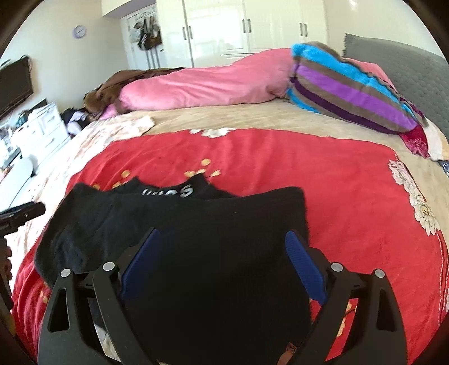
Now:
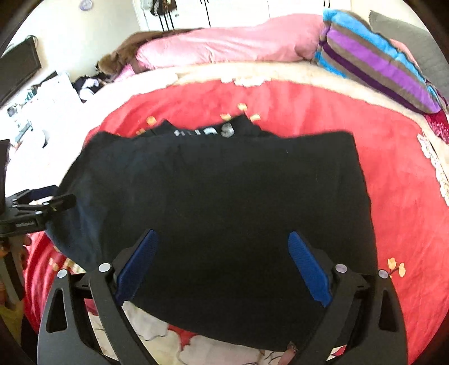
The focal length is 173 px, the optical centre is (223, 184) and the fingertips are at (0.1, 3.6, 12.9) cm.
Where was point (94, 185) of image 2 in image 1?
[76, 235]
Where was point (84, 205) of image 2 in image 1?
[68, 252]
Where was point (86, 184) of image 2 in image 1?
[69, 234]
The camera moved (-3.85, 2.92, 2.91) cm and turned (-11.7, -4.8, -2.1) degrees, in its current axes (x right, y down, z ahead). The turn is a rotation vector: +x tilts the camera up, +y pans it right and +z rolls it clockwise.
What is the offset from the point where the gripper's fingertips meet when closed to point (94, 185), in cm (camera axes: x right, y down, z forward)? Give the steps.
In image 1: (76, 235)
Lens distortion: too large to triangulate
Depth by eye ≈ 19.1 cm
Right of the camera ≈ -17.9 cm
Down from the camera ≈ 0.1 cm
From the fingertips = (right, down, depth) − fingertips = (-17.9, 0.1, 19.1) − (0.1, 3.6, 12.9) = (-18.0, -3.5, 6.2) cm
Is that point where the fingertips would close? no
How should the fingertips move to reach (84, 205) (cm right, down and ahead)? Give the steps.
In image 1: (68, 252)
Lens distortion: too large to triangulate
Depth by eye ≈ 17.5 cm
Right of the camera ≈ -18.8 cm
Down from the camera ≈ 2.8 cm
From the fingertips = (right, down, depth) − fingertips = (-18.8, 2.8, 17.5) − (0.1, 3.6, 12.9) = (-18.9, -0.8, 4.6) cm
Is that point where the fingertips would close? no
